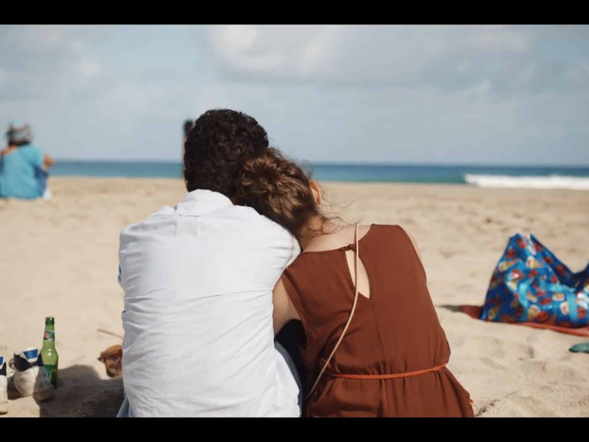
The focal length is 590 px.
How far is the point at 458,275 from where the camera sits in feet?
18.4

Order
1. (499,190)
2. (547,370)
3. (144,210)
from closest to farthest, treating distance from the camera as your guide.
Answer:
(547,370) → (144,210) → (499,190)

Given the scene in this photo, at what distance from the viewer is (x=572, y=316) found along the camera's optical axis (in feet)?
13.2

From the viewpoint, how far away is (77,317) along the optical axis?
4132 mm

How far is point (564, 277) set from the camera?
430cm

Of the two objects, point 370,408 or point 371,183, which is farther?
point 371,183

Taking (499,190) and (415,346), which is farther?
(499,190)

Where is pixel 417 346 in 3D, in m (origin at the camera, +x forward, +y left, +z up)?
(2.12, -0.44, -0.45)

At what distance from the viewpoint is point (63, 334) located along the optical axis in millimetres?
3830

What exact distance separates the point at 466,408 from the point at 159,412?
1.13 m

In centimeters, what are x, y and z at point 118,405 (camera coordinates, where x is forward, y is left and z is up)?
(283, 86, -89)

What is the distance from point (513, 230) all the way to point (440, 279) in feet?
10.2

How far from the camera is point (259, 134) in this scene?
223cm

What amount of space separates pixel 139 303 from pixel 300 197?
2.23ft

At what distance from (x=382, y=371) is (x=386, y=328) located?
17 centimetres

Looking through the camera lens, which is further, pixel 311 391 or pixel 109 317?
pixel 109 317

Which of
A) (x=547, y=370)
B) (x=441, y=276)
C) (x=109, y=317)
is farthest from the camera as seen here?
(x=441, y=276)

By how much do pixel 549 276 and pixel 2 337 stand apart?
145 inches

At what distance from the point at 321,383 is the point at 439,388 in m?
0.44

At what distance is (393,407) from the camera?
2.11 metres

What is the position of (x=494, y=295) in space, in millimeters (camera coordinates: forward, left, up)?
(4238, -1439, -537)

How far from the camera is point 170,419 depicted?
6.60 ft

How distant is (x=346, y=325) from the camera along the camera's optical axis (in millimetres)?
2071
